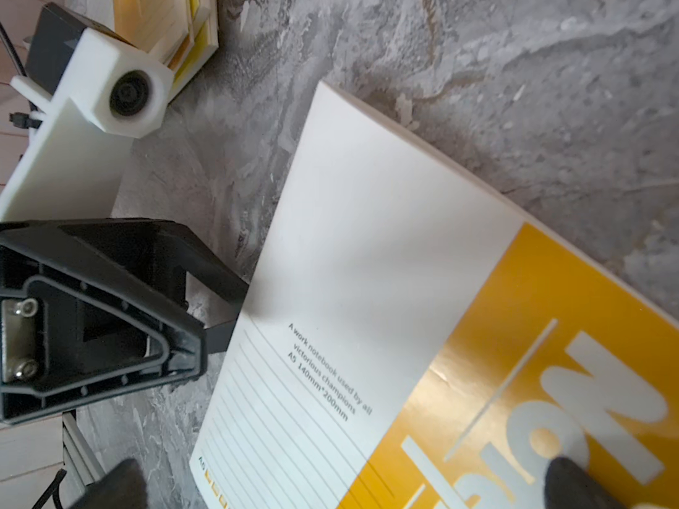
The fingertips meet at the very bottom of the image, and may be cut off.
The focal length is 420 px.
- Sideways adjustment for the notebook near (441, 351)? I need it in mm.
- 25 millimetres right
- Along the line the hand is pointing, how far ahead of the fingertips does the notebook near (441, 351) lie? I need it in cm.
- 3.0 centimetres
